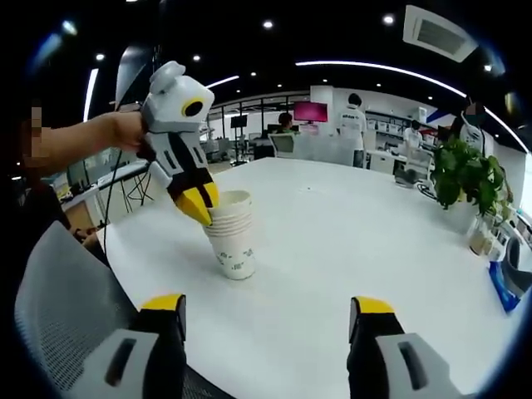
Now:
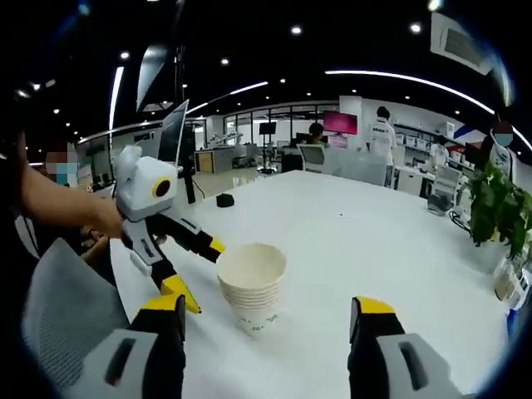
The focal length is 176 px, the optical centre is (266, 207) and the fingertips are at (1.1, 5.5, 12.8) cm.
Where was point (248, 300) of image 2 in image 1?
[227, 231]
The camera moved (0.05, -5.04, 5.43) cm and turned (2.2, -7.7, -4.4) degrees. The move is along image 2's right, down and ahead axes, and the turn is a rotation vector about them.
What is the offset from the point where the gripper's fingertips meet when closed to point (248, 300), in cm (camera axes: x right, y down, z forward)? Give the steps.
Same point in image 1: (227, 231)
Lens distortion: too large to triangulate
Estimated depth: about 15.4 cm
Right of the camera: about -1.7 cm
Down from the camera: about 9.1 cm
Offset = (right, down, depth) - fingertips = (-1.7, 9.1, 15.4) - (1.1, 5.5, 12.8) = (-2.8, 3.6, 2.6) cm
If I closed now, would that point be between the fingertips? no
